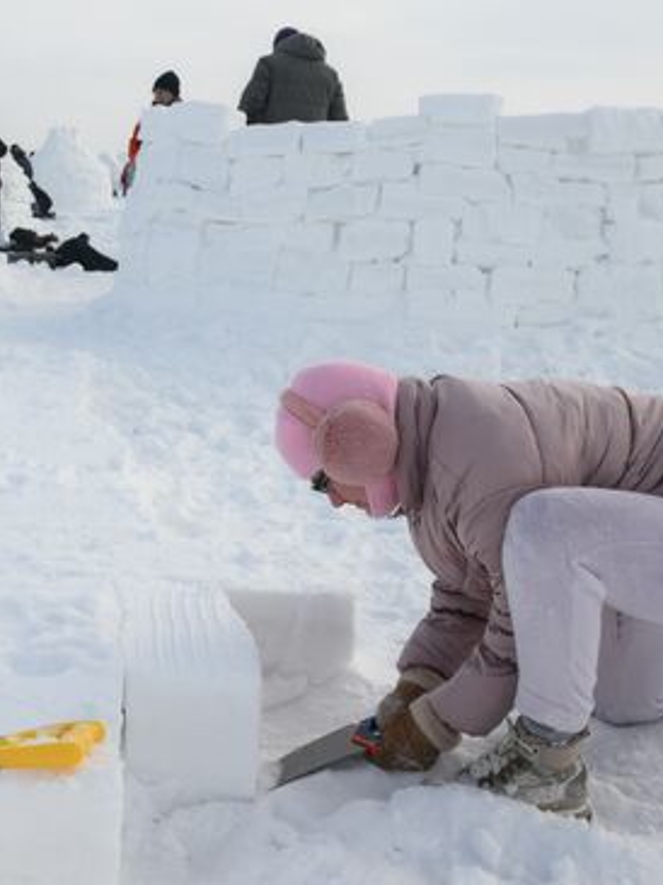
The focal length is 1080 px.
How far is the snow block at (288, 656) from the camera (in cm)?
246.3
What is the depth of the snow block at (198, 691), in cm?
193.9
